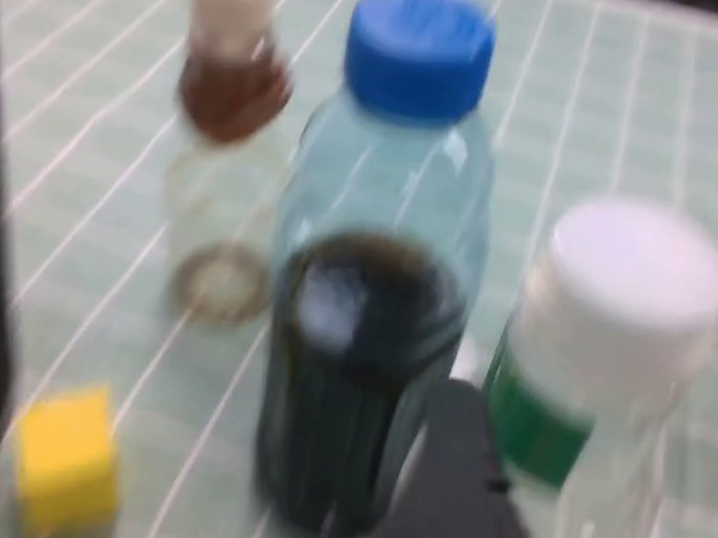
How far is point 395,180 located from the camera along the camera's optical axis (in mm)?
237

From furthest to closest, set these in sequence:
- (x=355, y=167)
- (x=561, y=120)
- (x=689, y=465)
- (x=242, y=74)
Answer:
(x=561, y=120)
(x=689, y=465)
(x=242, y=74)
(x=355, y=167)

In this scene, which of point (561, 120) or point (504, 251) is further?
point (561, 120)

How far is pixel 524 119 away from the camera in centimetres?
54.2

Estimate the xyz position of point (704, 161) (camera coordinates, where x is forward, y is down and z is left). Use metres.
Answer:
(0.529, -0.068, -0.217)

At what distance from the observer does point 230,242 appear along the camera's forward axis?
36.5cm

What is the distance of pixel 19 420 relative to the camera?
0.350m

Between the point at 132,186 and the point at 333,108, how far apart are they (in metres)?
0.243

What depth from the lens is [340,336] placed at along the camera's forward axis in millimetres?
256

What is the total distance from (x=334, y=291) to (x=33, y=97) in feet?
1.078

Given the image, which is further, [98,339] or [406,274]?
[98,339]

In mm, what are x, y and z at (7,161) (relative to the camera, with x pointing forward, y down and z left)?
(456, -59, 193)

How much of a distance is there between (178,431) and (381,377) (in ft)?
0.425

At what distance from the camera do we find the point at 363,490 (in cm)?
30.7

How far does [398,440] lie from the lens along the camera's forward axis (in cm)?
29.2

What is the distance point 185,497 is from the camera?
0.334 meters

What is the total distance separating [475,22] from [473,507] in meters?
0.174

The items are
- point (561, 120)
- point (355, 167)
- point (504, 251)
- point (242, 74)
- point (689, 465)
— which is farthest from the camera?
point (561, 120)

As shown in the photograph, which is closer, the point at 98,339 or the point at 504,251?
the point at 98,339

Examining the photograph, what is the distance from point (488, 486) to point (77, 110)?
0.463 metres

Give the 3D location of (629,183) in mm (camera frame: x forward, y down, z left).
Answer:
(506, -52, -163)

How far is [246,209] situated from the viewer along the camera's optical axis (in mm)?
354

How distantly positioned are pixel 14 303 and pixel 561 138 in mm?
338
